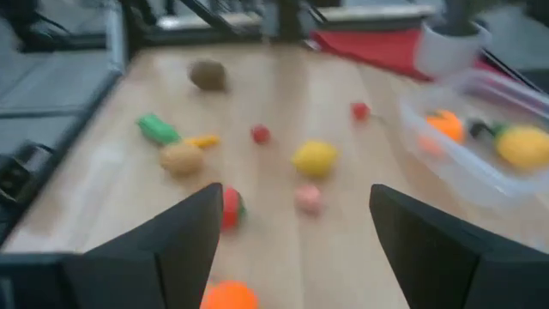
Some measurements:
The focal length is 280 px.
- If I'm looking through this camera, how far away is the brown kiwi-like fruit at pixel 207,74 in meters?
- 0.490 meters or so.
- How wide do my fingers need to spread to hold the brown kiwi-like fruit at pixel 207,74 in meters?
- About 0.063 meters.
